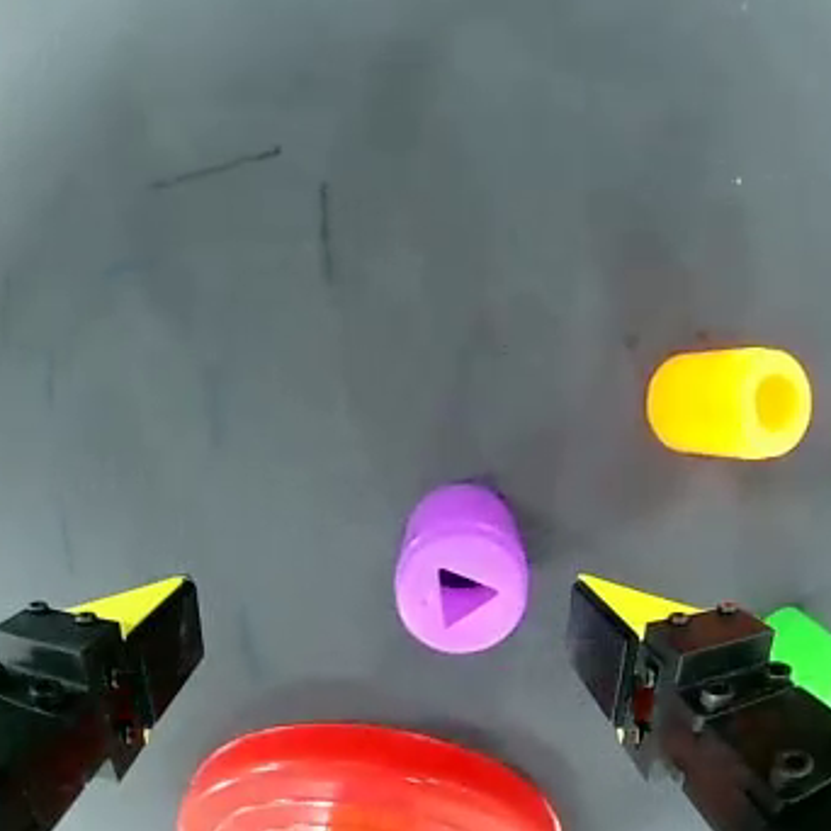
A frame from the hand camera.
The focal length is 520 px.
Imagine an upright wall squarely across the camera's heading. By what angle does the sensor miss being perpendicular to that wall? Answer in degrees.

6

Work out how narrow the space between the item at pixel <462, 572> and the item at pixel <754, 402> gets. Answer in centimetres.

5.2

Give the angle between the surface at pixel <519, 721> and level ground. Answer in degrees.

0

